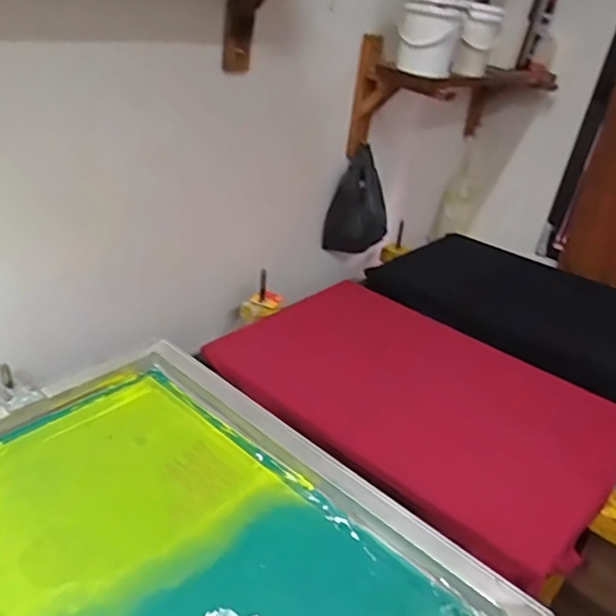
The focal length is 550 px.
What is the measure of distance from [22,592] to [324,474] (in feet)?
1.130

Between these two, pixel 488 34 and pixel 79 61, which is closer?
pixel 79 61

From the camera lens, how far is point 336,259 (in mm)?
1371

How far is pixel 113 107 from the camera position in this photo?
36.68 inches

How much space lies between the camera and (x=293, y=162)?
1.172 meters

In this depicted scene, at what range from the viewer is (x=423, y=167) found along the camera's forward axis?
168.6 centimetres

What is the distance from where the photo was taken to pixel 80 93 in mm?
888

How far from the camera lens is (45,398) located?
0.757 meters

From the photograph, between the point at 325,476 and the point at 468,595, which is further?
the point at 325,476

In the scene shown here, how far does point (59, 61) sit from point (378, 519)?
2.611 feet

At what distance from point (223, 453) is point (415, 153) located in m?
1.200

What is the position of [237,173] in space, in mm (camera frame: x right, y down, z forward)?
(-141, -270, 1115)

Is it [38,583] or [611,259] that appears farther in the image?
[611,259]

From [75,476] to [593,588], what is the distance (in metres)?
1.674

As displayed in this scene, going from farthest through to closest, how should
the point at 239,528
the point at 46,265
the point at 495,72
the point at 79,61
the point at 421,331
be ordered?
the point at 495,72
the point at 421,331
the point at 46,265
the point at 79,61
the point at 239,528

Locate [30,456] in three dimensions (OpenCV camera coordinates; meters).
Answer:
(-0.351, 0.188, 0.697)

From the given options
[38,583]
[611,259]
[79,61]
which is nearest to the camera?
[38,583]

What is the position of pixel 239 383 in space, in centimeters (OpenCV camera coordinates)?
(-10.8, 12.0, 87.2)

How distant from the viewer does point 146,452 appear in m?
0.727

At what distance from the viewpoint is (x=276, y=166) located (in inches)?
45.52

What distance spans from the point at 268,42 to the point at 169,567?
0.806m

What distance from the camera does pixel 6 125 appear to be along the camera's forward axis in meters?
0.835

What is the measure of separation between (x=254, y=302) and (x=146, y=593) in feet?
2.070
